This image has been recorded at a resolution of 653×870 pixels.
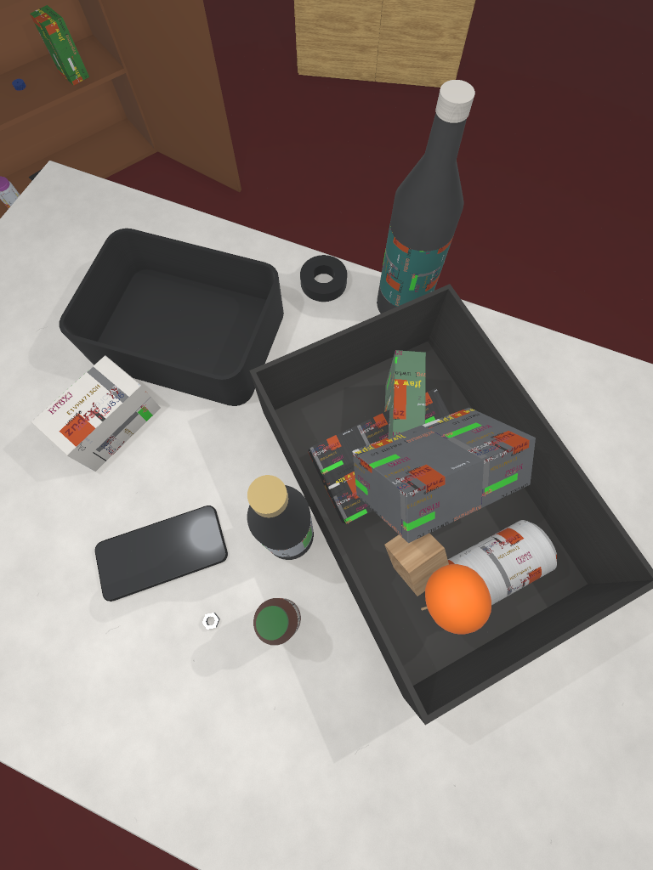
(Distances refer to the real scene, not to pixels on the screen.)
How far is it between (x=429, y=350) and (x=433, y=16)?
1924mm

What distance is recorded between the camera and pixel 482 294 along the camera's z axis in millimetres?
1669

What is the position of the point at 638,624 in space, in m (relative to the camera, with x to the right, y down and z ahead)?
(0.361, 0.220, 0.532)

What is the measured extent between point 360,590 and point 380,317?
30.2 cm

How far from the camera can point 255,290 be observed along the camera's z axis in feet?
2.177

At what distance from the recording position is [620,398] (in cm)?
62.9

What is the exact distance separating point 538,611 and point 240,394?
44.6 cm

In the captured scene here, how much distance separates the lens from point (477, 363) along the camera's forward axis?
55.8 centimetres

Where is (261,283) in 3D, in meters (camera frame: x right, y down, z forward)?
(-0.091, -0.213, 0.644)

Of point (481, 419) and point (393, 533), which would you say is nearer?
point (481, 419)

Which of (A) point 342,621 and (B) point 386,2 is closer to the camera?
(A) point 342,621

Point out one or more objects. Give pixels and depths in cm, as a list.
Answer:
- bottle (276,620): 43.4 cm
- block (417,560): 46.6 cm

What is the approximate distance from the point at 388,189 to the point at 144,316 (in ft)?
4.970

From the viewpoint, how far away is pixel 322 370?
1.907ft

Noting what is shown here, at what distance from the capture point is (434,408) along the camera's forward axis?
22.21 inches

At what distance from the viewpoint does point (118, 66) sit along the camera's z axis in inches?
63.14

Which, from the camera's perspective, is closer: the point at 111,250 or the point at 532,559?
the point at 532,559

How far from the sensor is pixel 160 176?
6.095 feet
